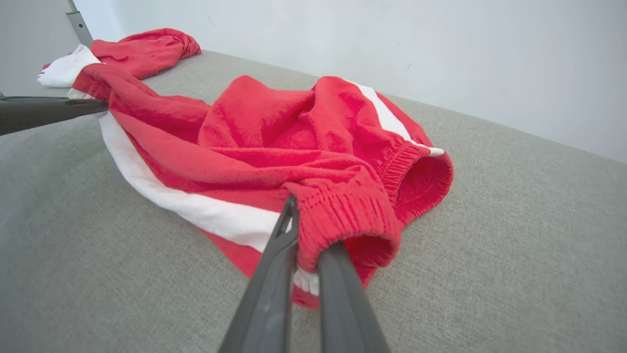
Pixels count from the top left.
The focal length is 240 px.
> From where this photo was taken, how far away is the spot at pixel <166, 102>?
219 mm
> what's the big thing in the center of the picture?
a red garment with white stripes
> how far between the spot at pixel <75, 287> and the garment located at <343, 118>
234 mm
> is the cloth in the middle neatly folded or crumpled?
it's crumpled and bunched up.
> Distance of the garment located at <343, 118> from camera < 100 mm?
no
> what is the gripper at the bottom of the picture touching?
it's touching the gathered elastic edge of the red fabric.
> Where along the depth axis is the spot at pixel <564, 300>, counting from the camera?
146 mm
